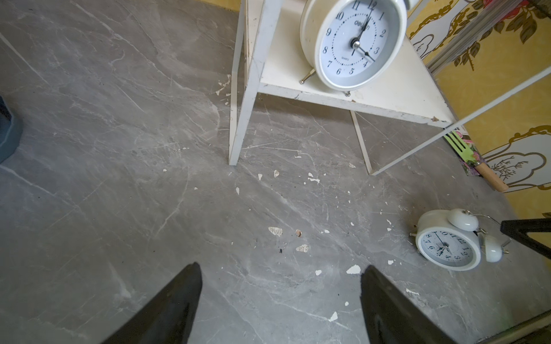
Query: side-to-side offset of the clock located at (450, 239) from fingertips
Measure in cm. Roughly is fine. Tell me briefly.
Result: 28 centimeters to the right, roughly.
Query: Forward gap along the gripper's pointing direction between gripper tips and the clock located at (450, 239) in cm? Roughly is fine. Tell me briefly.
Result: Approximately 17 centimeters.
